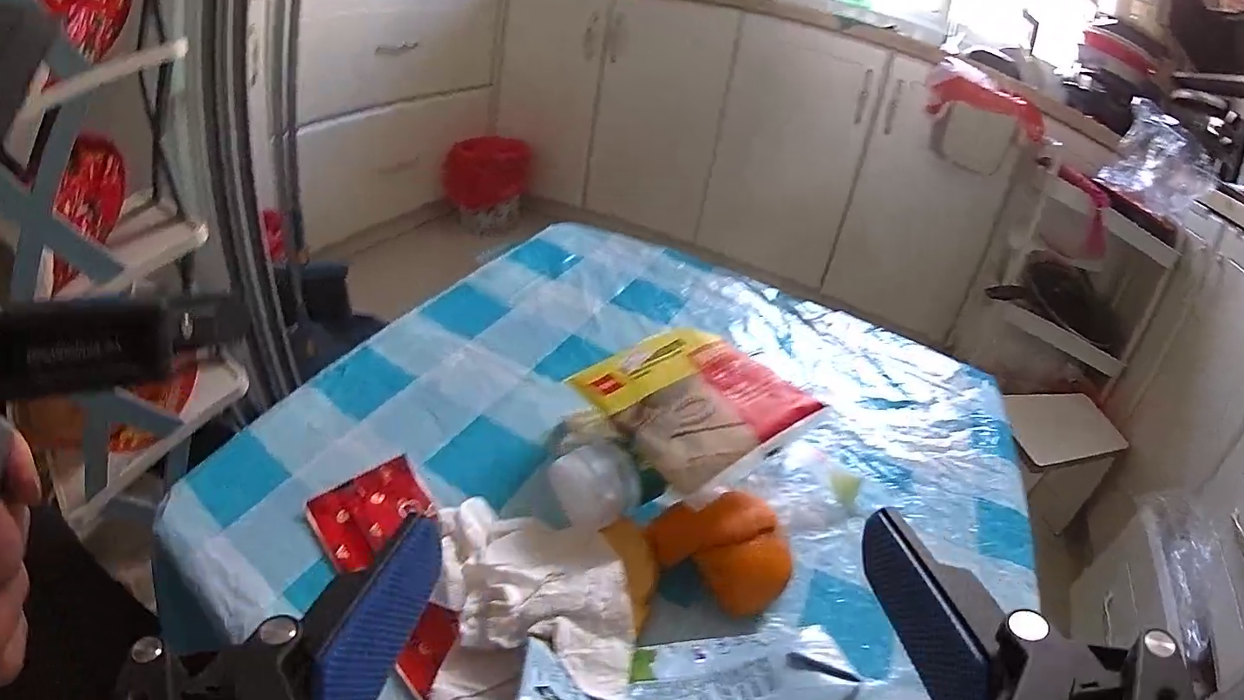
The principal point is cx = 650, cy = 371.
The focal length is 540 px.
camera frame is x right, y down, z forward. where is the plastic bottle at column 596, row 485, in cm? (-2.6, 5.4, 25.0)
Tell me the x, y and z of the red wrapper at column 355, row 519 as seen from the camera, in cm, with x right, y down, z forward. (-15.4, 7.7, 24.0)
